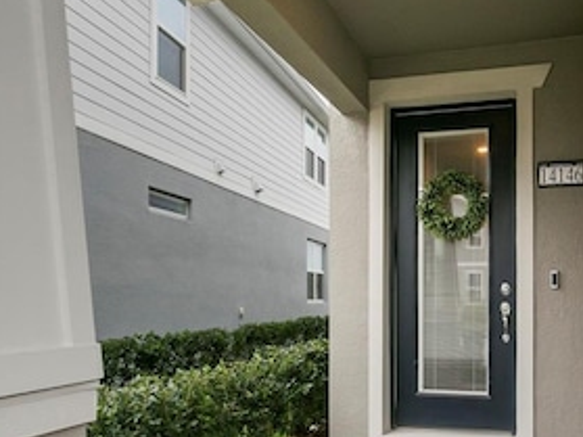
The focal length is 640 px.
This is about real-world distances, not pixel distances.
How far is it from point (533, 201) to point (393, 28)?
1.47 meters

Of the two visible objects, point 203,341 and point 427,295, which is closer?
point 427,295

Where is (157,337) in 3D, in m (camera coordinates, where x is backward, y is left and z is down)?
(-6.49, 1.33, 1.22)

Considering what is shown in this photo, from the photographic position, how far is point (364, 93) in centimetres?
469

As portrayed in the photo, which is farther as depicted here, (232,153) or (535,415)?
(232,153)

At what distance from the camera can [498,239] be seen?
4427 millimetres

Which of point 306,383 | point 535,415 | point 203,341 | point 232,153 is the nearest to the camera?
point 535,415

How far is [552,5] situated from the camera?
3863 mm

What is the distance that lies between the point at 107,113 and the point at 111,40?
0.74 m

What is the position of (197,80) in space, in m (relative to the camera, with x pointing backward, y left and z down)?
(-8.29, 1.11, -1.64)

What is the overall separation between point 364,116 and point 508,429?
2487 millimetres

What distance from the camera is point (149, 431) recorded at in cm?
291

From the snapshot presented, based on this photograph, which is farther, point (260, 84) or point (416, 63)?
point (260, 84)

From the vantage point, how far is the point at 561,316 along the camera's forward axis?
407cm

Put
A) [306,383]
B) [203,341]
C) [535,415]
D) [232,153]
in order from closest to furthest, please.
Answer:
[535,415] < [306,383] < [203,341] < [232,153]

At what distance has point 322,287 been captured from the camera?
540 inches

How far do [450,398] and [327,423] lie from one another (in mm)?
1132

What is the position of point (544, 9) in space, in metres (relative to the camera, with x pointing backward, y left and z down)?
(-3.92, -1.54, -1.25)

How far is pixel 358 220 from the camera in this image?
471 cm

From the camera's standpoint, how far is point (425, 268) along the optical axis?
4661 millimetres

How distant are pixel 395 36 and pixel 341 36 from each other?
403mm

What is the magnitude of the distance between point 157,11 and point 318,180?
21.0 ft

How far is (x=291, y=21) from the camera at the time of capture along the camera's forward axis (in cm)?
349
